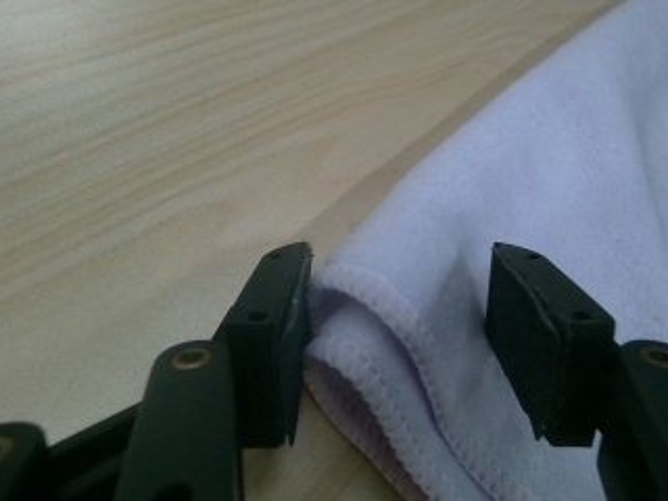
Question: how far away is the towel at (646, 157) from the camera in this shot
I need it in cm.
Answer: 17.5 cm.

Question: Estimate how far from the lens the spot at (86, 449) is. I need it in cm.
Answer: 6.3 cm.

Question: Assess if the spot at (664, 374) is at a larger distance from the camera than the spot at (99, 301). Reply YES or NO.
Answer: NO.

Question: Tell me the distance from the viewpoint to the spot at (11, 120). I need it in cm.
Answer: 11.8 cm.

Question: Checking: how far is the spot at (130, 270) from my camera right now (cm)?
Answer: 10.8 cm.

